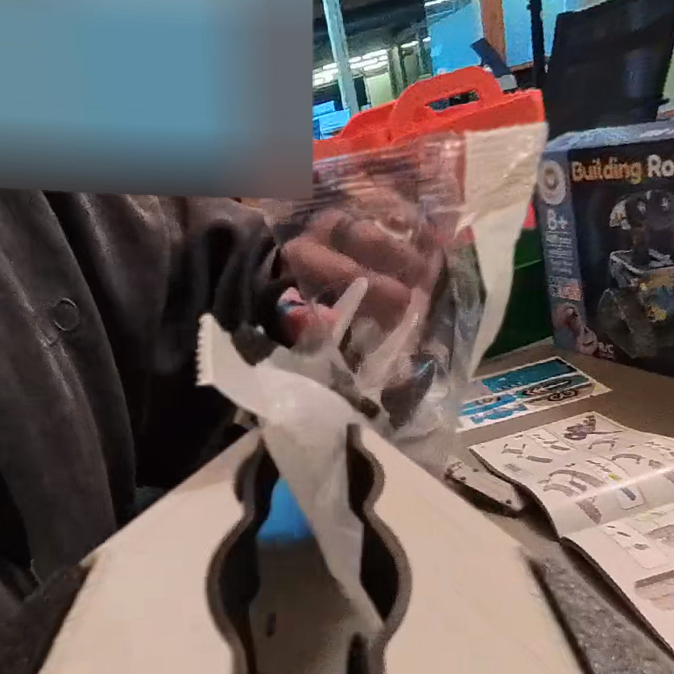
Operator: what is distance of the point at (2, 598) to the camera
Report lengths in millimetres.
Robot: 262 mm from the camera.
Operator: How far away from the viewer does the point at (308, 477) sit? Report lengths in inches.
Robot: Depth: 4.9 in.
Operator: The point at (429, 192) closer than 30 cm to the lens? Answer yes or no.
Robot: Yes.
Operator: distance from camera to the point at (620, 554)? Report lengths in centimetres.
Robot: 40.8 cm from the camera.
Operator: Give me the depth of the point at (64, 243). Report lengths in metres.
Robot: The point at (64, 243) sits about 0.378 m away.
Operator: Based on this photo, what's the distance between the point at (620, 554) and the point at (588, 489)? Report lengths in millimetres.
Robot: I get 74 mm.
